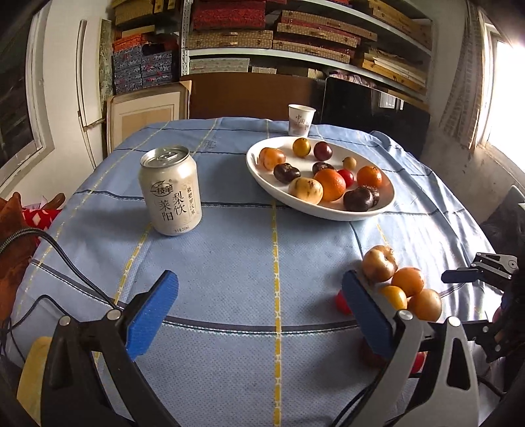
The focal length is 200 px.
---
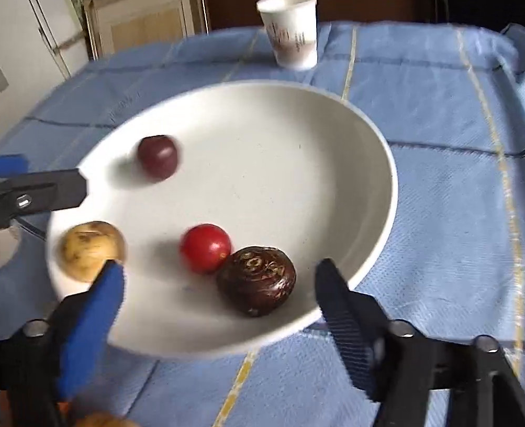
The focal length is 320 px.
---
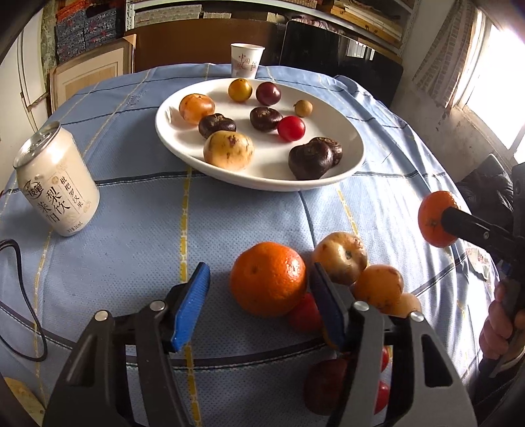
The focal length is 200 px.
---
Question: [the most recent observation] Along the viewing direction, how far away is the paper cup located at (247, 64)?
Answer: 33.5 centimeters.

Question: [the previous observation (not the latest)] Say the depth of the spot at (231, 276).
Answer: 17.0 centimeters.

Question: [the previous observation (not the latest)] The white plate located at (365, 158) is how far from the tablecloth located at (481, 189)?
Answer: 10.2 centimeters.

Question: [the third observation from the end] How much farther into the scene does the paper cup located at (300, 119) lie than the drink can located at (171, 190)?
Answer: 28.7 centimeters.

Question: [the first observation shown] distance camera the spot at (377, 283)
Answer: 18.1 centimeters.

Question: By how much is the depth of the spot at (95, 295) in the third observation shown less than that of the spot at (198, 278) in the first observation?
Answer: 7.7 centimeters.

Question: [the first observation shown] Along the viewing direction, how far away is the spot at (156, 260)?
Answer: 19.4 centimeters.

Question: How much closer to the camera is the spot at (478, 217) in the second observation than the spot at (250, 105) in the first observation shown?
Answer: 96.1 centimeters.

